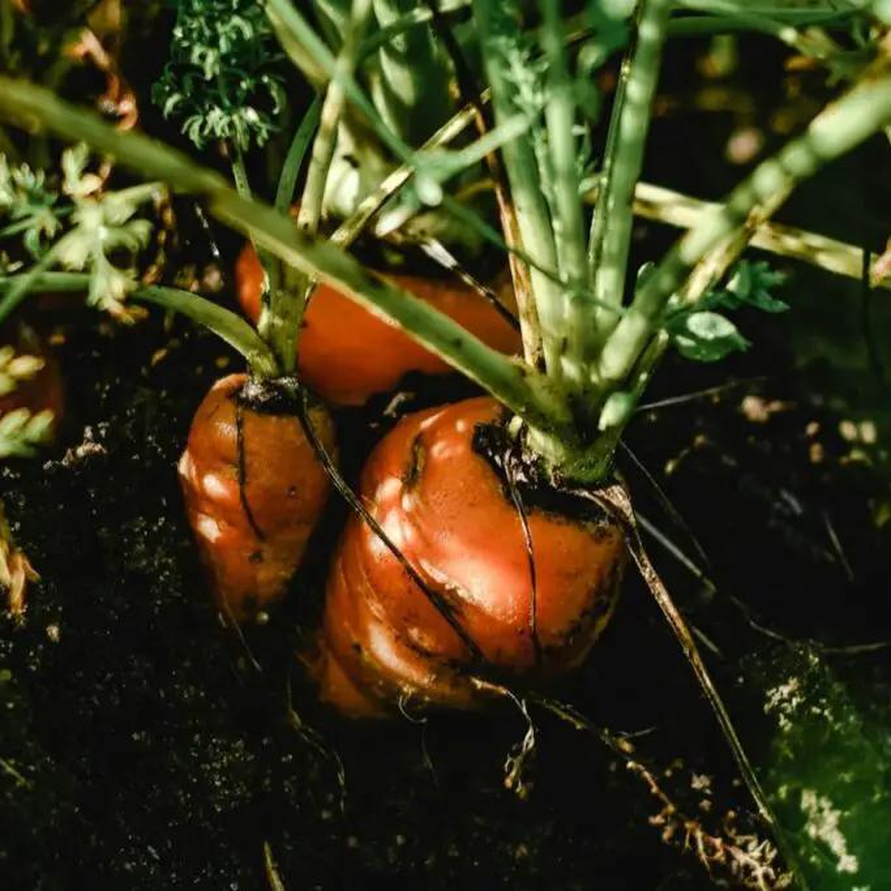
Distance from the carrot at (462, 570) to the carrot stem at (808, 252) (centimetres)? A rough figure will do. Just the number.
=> 8
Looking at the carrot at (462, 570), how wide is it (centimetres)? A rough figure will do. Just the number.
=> 5
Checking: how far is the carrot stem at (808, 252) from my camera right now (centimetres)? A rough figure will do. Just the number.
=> 22
